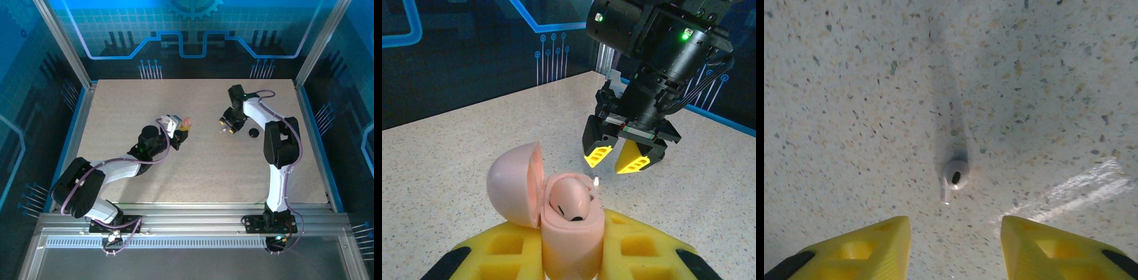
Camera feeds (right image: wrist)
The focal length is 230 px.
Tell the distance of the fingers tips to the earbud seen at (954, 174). 2.7 centimeters.
